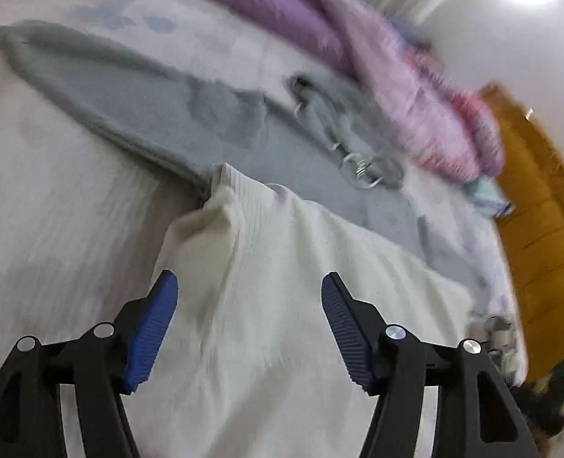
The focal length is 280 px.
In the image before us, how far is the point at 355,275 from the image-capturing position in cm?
26.8

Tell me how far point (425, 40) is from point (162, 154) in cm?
281.0

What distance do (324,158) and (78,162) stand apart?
0.331 m

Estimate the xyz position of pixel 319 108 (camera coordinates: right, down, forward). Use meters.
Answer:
(0.069, -0.206, 0.457)

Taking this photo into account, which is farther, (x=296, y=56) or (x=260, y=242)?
(x=296, y=56)

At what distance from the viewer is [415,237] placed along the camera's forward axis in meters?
0.502

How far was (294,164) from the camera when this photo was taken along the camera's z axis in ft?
1.186

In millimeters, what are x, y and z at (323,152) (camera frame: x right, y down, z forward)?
(65, -115, 420)

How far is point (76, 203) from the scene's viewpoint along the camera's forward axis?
0.181m

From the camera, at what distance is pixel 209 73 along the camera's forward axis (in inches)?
13.69

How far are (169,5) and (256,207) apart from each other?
0.478 metres

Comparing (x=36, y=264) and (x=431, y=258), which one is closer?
(x=36, y=264)

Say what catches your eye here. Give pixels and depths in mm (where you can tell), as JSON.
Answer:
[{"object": "cream garment", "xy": [277, 322]}, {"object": "long grey garment", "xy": [139, 106], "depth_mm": 247}, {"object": "metal hanger clip", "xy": [360, 166]}, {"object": "wooden door", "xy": [548, 239]}]

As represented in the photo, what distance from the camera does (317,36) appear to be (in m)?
0.608

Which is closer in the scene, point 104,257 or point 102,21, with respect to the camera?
point 104,257

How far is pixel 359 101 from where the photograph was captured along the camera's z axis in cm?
57.3

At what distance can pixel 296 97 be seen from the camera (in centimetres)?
46.3

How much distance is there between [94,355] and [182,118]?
0.891 ft
